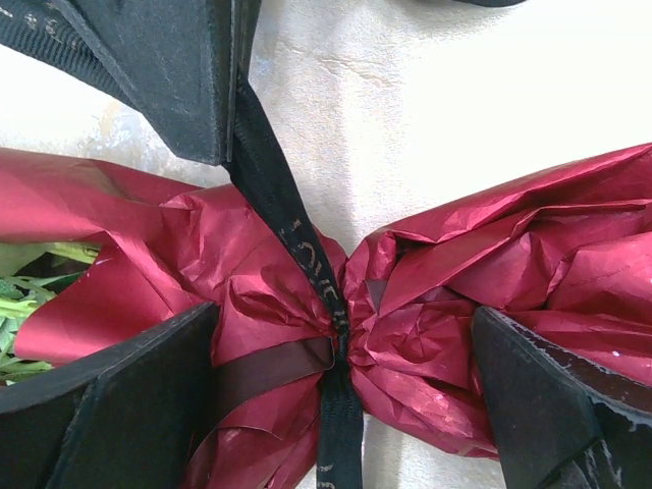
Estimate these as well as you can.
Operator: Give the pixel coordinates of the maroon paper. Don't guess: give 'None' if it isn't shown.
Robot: (x=583, y=234)
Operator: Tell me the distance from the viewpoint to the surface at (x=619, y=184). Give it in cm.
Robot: About 12 cm.
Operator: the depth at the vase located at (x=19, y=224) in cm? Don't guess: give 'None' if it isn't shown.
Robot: None
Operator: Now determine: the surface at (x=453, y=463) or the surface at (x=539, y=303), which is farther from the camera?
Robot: The surface at (x=453, y=463).
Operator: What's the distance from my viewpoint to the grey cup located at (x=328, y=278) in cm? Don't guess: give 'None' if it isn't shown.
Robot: None
